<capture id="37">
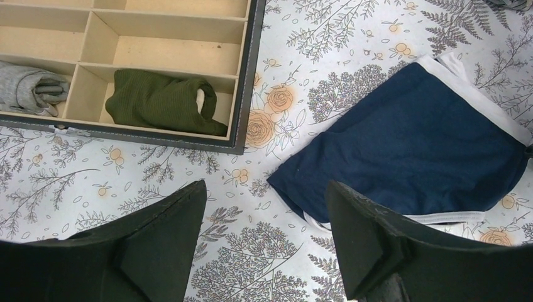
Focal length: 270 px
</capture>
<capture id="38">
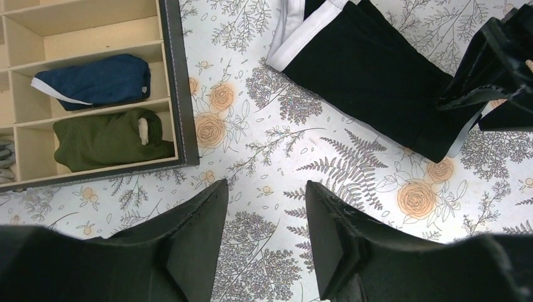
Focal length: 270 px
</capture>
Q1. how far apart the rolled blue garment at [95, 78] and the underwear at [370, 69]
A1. 279 mm

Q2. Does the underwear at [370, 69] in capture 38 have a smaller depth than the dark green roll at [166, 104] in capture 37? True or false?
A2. False

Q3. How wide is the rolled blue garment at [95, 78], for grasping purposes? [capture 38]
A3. 42 mm

